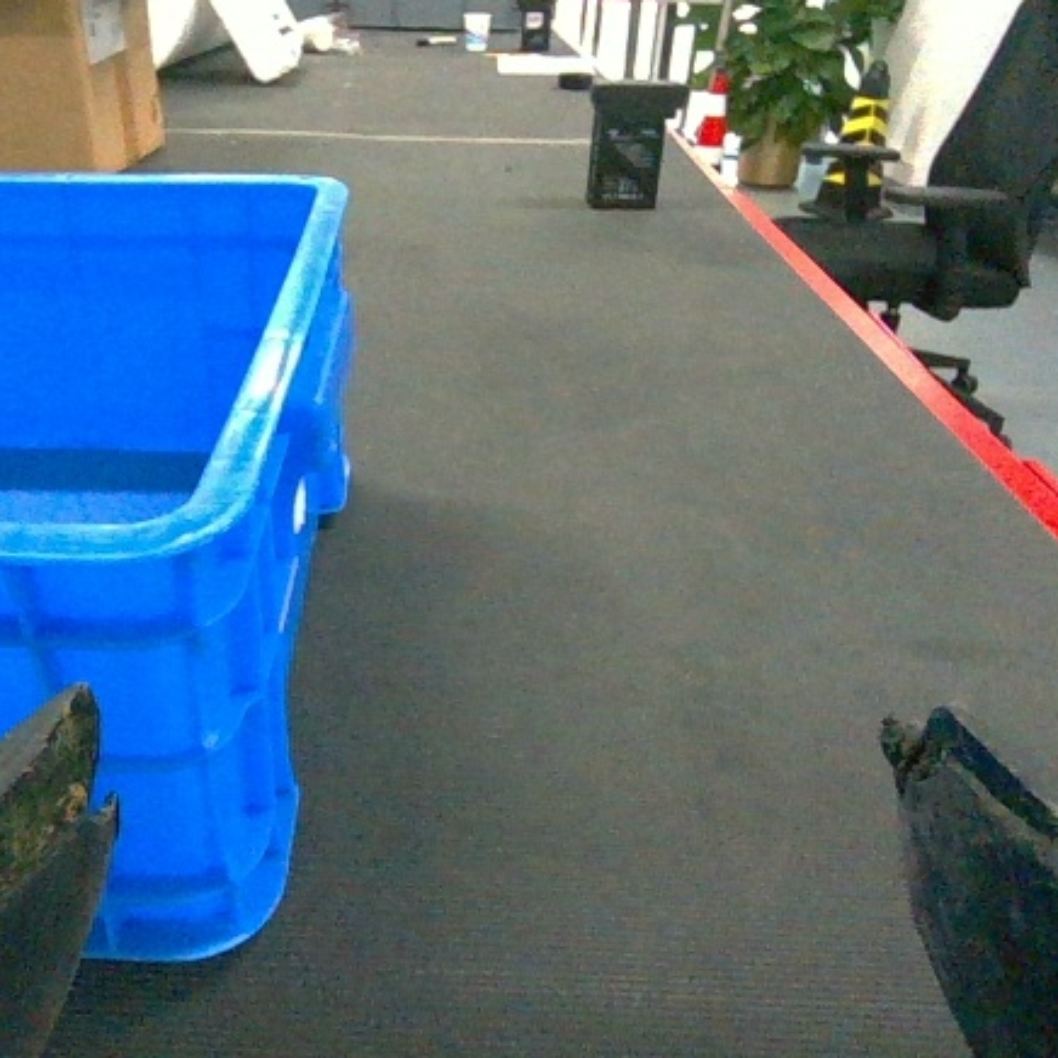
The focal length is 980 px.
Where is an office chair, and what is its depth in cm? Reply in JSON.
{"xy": [993, 185], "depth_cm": 211.7}
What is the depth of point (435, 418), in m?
0.639
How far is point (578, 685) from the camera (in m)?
0.414
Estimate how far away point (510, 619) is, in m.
0.453
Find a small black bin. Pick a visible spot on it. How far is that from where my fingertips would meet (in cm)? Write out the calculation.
Where the fingertips would meet: pixel (487, 716), depth: about 10.1 cm
Small black bin: pixel (629, 144), depth: about 107.4 cm
Forward = object depth - fingertip depth = 107.4 - 10.1 = 97.3 cm
Right of the fingertips: about 24.4 cm
Down from the fingertips: about -41.1 cm
Distance = sqrt(forward^2 + right^2 + down^2) = sqrt(97.3^2 + 24.4^2 + (-41.1)^2) = 108.4 cm
